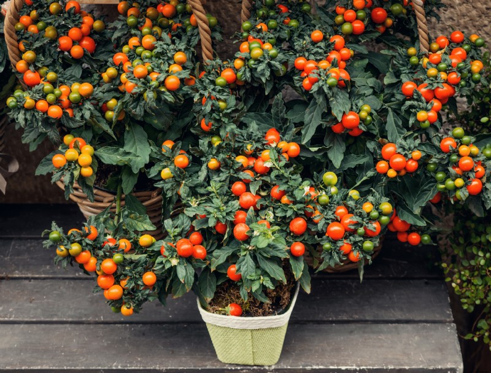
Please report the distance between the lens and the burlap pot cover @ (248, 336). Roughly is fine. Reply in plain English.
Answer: The burlap pot cover @ (248, 336) has a depth from the camera of 90 cm.
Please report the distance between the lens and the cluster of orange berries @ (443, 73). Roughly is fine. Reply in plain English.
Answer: The cluster of orange berries @ (443, 73) has a depth from the camera of 90 cm.
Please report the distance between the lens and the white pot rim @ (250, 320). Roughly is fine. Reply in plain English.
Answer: The white pot rim @ (250, 320) has a depth from the camera of 88 cm.
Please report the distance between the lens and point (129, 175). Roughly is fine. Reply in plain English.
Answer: Point (129, 175) has a depth from the camera of 95 cm.
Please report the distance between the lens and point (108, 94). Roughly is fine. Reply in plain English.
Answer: Point (108, 94) has a depth from the camera of 92 cm.
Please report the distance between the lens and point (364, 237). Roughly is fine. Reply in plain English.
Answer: Point (364, 237) has a depth from the camera of 87 cm.
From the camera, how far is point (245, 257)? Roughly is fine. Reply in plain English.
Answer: As far as I can tell, point (245, 257) is 85 cm from the camera.
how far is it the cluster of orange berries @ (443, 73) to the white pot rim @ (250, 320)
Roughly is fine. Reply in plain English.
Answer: Going straight from the cluster of orange berries @ (443, 73) to the white pot rim @ (250, 320) covers 35 cm.
